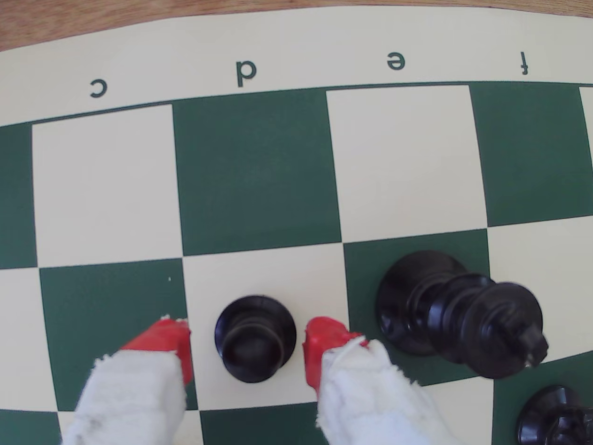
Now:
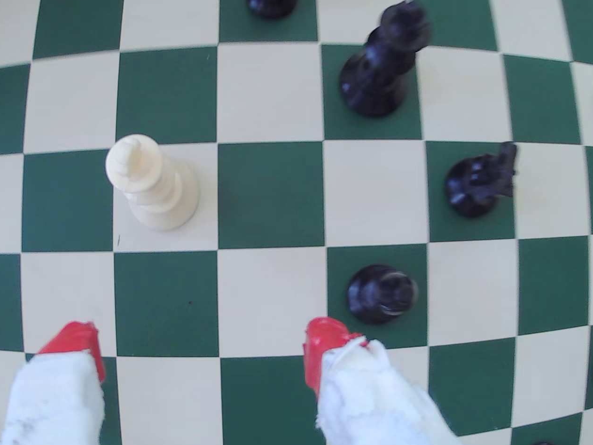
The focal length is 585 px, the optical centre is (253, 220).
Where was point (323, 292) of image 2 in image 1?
out of view
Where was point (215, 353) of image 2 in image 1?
out of view
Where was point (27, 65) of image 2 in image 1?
out of view
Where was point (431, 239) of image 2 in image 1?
out of view
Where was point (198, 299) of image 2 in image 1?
out of view
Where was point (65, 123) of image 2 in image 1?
out of view
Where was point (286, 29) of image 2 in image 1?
[294, 222]
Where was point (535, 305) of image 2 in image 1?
out of view
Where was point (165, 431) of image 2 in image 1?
out of view
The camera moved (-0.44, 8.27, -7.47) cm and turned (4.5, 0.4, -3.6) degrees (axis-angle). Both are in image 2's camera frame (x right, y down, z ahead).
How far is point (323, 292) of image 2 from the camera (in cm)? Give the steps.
Match in image 1: out of view, so can't triangulate
Depth by eye: about 19.8 cm
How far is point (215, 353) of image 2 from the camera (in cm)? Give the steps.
Match in image 1: out of view, so can't triangulate
Depth by eye: about 19.6 cm
